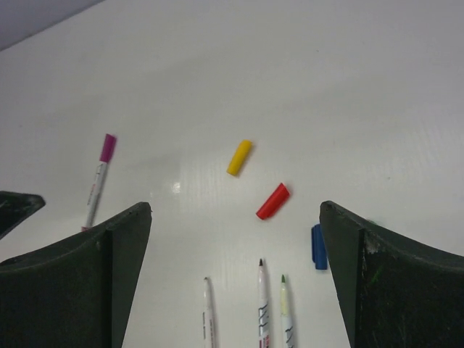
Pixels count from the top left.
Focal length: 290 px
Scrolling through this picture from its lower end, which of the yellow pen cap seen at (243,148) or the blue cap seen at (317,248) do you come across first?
The blue cap
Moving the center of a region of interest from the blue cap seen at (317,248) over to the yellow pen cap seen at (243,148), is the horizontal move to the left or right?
Left
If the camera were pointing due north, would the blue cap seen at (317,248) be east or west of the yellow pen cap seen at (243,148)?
East
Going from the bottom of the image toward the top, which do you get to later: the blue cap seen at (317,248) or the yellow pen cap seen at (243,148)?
The yellow pen cap
